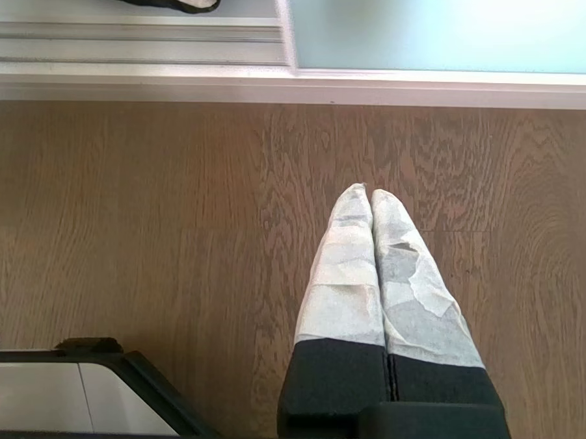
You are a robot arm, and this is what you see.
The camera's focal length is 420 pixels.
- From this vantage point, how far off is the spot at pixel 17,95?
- ~757 mm.
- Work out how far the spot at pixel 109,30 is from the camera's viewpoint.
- ~704 mm.
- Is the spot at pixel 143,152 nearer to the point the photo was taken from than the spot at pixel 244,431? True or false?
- False.
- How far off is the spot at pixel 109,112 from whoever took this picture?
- ~755 mm.
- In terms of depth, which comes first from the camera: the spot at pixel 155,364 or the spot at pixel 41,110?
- The spot at pixel 155,364.
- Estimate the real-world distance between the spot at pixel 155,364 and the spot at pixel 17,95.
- ~520 mm.
